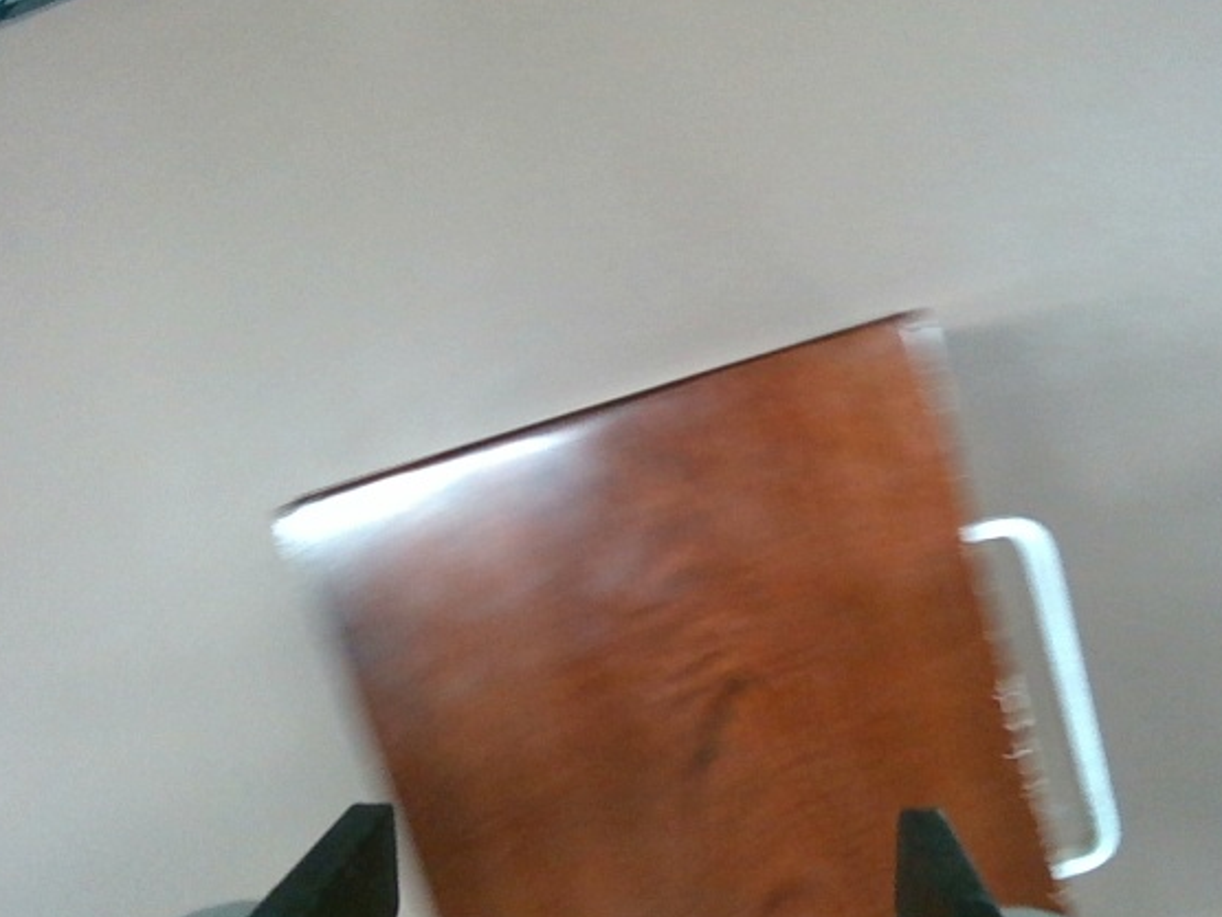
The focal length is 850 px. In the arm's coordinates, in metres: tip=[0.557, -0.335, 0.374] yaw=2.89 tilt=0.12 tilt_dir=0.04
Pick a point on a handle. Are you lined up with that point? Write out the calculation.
Handle: at (1027, 537)
Going straight down, the gripper lands at: (722, 641)
Gap right in the image ≈ 0.167 m
Gap up in the image ≈ 0.011 m
Image right, in the arm's axes = (cos(yaw), sin(yaw)) = (cos(2.89), sin(2.89)) = (-0.969, 0.249)
Image up, in the arm's axes = (-sin(yaw), cos(yaw)) = (-0.249, -0.969)
Move = gap right * image right + gap up * image up = 0.167 * (-0.969, 0.249) + 0.011 * (-0.249, -0.969) = (-0.165, 0.031) m
New position = tip + move = (0.557, -0.335) + (-0.165, 0.031) = (0.392, -0.304) m
Length of the move = sqrt((-0.165)^2 + 0.031^2) = 0.168 m
Lined up (within 0.02 m)? 0.168 >= 0.02, so no
